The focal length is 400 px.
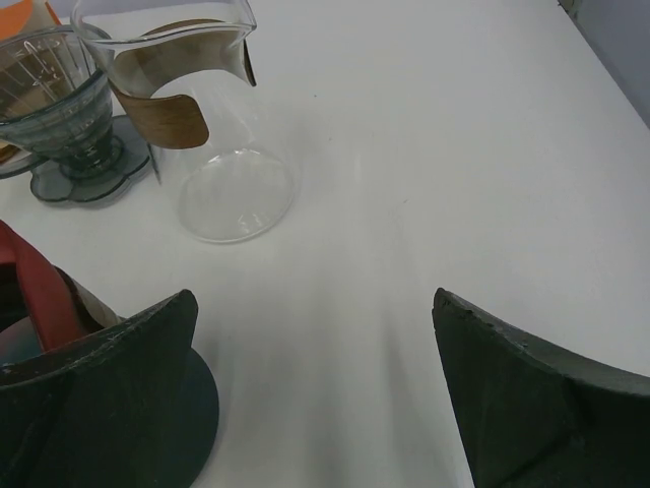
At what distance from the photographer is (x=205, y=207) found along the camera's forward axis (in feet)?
0.905

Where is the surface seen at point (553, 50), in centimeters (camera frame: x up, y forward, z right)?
(17.6, 35.2, 20.4)

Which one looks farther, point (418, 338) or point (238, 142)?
point (238, 142)

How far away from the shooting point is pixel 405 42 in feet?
1.238

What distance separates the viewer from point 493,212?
25.6 centimetres

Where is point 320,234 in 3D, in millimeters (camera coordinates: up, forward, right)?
(8, 257, -3)

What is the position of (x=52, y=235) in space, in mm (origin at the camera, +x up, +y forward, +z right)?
(8, 276, -191)

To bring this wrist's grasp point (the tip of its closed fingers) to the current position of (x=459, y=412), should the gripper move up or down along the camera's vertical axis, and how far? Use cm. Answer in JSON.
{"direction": "down", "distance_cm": 3.1}

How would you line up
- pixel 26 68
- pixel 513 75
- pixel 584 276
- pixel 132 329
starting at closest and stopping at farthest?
pixel 132 329 → pixel 584 276 → pixel 26 68 → pixel 513 75

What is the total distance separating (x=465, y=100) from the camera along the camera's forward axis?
323 mm

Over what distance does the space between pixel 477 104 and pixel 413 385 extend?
0.765ft

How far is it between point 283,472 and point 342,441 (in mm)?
30

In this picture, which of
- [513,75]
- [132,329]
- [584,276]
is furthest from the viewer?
[513,75]

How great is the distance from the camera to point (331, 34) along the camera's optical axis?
1.299 feet

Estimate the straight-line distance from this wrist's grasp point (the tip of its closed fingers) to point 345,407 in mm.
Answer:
77

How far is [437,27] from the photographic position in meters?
0.388

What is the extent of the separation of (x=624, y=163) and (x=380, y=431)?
0.246 meters

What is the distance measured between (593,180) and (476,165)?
3.00 inches

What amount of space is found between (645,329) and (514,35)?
0.294 m

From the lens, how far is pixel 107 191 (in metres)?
0.277

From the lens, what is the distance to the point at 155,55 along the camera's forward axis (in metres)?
0.193

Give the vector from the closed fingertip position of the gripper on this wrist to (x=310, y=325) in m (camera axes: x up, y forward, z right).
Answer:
(-0.023, 0.073, -0.004)

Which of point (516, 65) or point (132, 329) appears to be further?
point (516, 65)

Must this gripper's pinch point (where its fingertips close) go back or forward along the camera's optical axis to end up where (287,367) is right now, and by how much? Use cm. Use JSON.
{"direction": "forward", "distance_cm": 6.1}

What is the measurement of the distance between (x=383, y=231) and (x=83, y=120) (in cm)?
19.9

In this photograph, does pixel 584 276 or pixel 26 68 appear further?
pixel 26 68

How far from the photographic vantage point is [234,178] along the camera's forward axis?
0.288 metres
